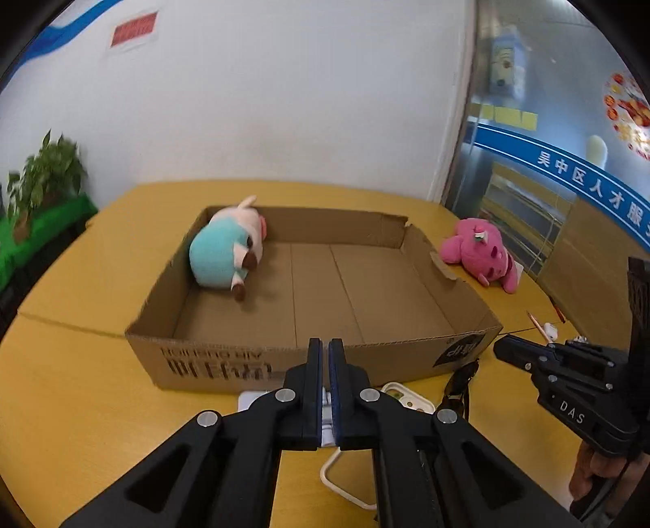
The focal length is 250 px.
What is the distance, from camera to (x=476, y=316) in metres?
0.33

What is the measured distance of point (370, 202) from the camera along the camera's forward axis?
2.812ft

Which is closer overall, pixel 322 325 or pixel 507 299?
pixel 322 325

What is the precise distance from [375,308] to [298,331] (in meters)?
0.13

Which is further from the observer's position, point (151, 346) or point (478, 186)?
point (478, 186)

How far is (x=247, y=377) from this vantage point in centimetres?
22.6

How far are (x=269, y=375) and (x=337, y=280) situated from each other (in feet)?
0.79

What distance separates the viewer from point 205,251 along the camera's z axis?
12.45 inches

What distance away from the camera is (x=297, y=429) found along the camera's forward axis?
0.07 meters

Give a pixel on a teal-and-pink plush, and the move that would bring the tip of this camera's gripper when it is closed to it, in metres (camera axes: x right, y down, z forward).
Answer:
[228,248], offset (-0.127, -0.076, 0.190)

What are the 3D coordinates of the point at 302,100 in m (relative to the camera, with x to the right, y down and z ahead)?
(-0.071, -0.664, 0.753)

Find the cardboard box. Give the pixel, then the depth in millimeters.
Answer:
(228,368), 213 millimeters

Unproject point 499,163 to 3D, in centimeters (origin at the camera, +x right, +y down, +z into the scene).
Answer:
(72.1, -46.7, 74.0)

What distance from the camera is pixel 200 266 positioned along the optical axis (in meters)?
0.32

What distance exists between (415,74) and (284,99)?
54.8 cm

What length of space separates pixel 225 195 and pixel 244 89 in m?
0.43

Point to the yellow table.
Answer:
(81,406)

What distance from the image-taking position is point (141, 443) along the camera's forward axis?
0.17 metres

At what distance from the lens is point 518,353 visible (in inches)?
5.31

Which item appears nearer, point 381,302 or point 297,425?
point 297,425
